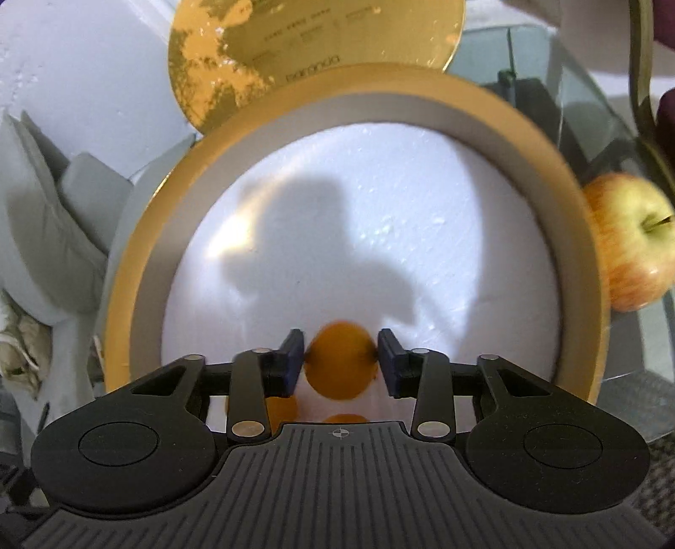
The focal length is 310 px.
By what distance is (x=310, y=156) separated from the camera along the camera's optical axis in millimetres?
266

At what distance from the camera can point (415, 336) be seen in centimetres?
17.8

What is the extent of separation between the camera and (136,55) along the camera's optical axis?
0.965 feet

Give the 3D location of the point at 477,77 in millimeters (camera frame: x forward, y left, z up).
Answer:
(303, -159, 232)

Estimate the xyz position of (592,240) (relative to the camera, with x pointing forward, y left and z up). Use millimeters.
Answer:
(107, -109, 14)

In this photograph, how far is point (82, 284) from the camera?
1.389ft

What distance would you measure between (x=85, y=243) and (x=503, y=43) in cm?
74.8

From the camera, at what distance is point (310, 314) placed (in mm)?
212

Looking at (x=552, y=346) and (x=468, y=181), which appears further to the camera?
(x=468, y=181)

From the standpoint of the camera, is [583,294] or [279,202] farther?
[279,202]

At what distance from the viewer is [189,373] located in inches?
3.07

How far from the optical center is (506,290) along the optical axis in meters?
0.163

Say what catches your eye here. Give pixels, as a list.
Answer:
- glass bench (590, 97)
- apple (628, 240)

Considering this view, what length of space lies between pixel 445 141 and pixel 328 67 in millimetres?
138

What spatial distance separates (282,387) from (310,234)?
15.6 cm

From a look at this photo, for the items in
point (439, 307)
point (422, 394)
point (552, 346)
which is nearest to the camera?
point (422, 394)

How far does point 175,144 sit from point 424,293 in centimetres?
47.2

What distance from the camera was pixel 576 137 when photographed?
0.236 meters
